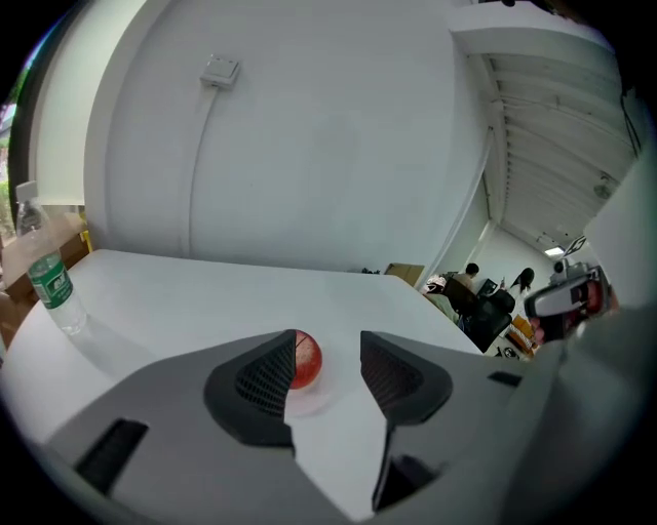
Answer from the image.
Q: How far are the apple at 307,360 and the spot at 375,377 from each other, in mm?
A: approx 123 mm
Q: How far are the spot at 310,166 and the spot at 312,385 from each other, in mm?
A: approx 555 mm
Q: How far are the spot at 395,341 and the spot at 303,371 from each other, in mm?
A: approx 145 mm
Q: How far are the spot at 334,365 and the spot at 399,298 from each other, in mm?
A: approx 381 mm
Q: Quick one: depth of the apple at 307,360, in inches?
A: It's roughly 6.7 in from the lens.
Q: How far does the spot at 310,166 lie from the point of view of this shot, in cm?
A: Roughly 45.0 cm.
